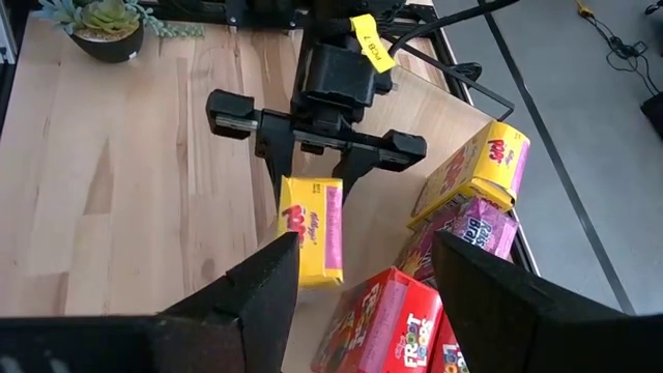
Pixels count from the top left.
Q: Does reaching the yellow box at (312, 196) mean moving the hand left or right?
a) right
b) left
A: b) left
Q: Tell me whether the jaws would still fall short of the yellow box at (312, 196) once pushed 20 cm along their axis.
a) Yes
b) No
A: b) No
